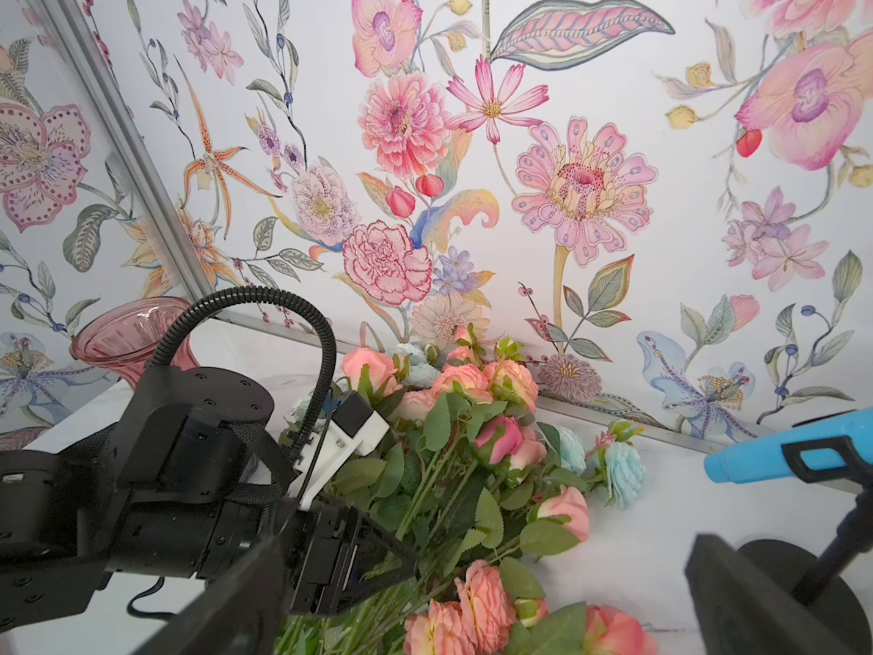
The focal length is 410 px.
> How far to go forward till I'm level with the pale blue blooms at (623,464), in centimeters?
27.4
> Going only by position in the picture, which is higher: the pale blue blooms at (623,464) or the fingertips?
the pale blue blooms at (623,464)
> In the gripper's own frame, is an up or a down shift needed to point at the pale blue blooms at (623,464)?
down
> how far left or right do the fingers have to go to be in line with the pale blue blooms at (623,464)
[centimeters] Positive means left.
-14.7
